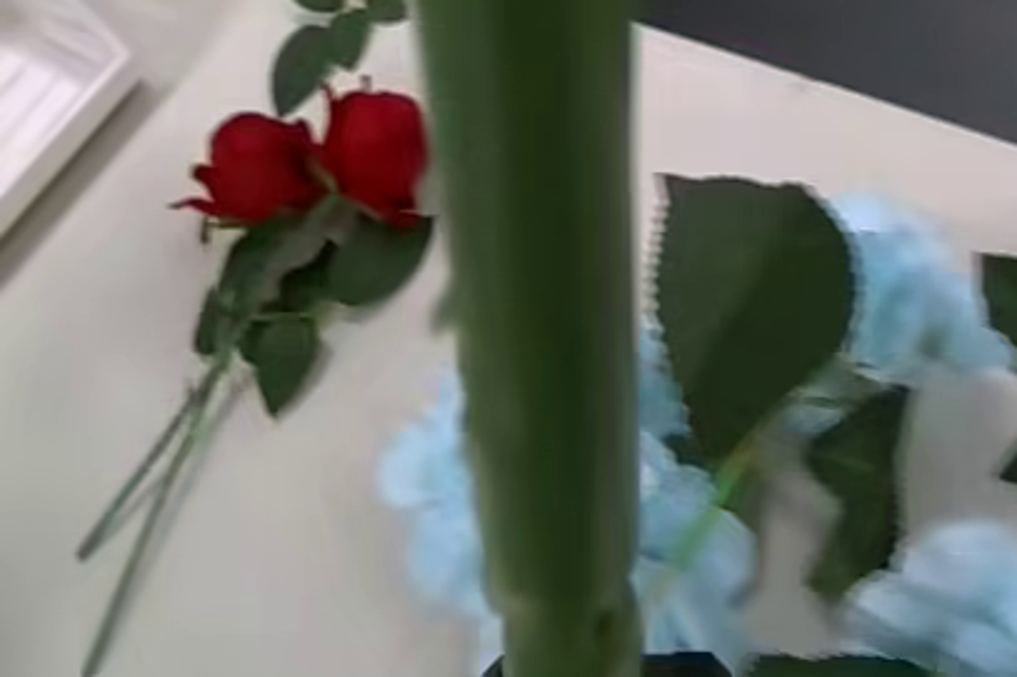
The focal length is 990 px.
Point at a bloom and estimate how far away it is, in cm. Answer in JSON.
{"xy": [248, 168], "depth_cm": 54.7}
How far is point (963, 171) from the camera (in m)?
0.458
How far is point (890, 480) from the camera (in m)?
0.358
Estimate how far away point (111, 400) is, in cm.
60.0
